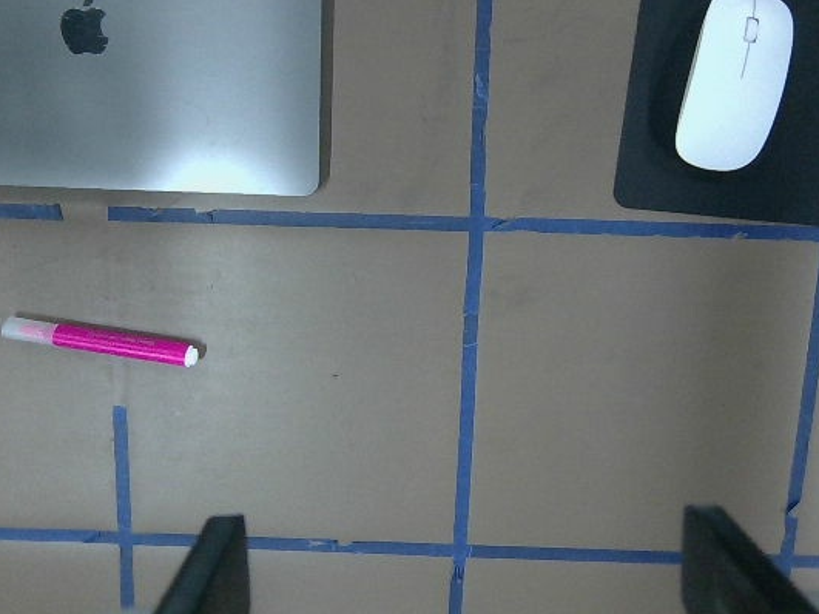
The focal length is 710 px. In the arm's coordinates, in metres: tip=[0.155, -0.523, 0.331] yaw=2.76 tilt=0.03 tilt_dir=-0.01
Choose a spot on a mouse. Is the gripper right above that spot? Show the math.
Mouse: at (738, 77)
Spot straight below the gripper: (439, 302)
Gap right in the image ≈ 0.186 m
Gap up in the image ≈ 0.144 m
Image right, in the arm's axes = (cos(yaw), sin(yaw)) = (cos(2.76), sin(2.76)) = (-0.928, 0.372)
Image up, in the arm's axes = (-sin(yaw), cos(yaw)) = (-0.372, -0.928)
Move = gap right × image right + gap up × image up = 0.186 × (-0.928, 0.372) + 0.144 × (-0.372, -0.928) = (-0.226, -0.064) m
Target = tip + move = (0.155, -0.523) + (-0.226, -0.064) = (-0.071, -0.587) m
Distance to move = √((-0.226)² + (-0.064)²) = 0.235 m
Lined up (within 0.02 m)? 0.235 ≥ 0.02, so no
